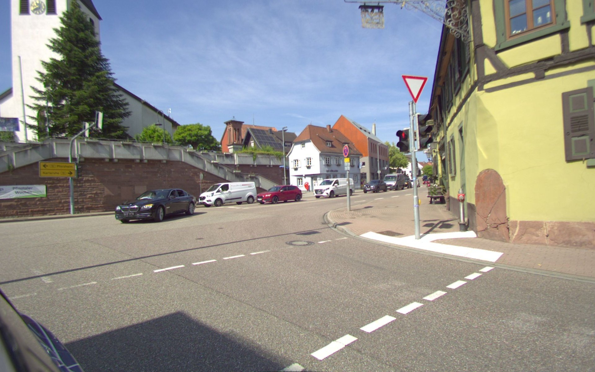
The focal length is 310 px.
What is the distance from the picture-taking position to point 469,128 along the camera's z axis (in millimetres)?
8966

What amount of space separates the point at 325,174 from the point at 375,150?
73.6 ft

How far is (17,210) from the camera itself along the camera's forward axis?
20.0m

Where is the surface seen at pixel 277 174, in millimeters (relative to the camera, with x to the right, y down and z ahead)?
(-1978, -1300, 40005)

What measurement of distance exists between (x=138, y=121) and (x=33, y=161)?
19.9 m

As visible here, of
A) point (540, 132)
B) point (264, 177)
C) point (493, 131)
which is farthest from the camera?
point (264, 177)

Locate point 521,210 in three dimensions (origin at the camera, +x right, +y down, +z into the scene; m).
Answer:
(5.10, 0.54, 6.90)

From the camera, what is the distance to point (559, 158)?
643 centimetres

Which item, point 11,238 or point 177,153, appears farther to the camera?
point 177,153

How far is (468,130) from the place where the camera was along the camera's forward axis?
917 cm

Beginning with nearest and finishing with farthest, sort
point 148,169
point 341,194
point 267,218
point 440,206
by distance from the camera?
point 267,218 → point 440,206 → point 148,169 → point 341,194

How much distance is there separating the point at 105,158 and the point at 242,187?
1067cm

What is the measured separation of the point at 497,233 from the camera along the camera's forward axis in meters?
7.38

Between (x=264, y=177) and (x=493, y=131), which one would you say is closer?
(x=493, y=131)

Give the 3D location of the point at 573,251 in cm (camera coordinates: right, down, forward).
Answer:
(562, 129, 619)

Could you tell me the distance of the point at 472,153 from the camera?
28.9ft

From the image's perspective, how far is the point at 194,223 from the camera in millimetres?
13404

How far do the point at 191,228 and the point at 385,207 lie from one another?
37.7 feet

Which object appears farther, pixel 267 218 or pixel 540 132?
pixel 267 218

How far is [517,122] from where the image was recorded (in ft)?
22.6

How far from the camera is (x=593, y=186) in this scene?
6090mm

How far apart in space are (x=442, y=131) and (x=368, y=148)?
141 ft

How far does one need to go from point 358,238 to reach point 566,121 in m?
5.47
